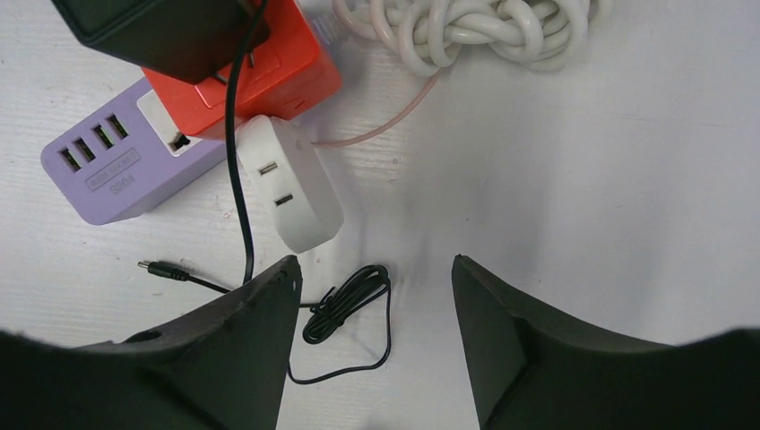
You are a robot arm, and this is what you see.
(1) If the image were rotated 90 degrees counterclockwise, would the socket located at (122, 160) be above or below the plug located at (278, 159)?
A. above
B. below
Solution: B. below
(2) Would sliding the socket a little leftward in the image bring it nearer to the plug?
A. no
B. yes
Solution: A. no
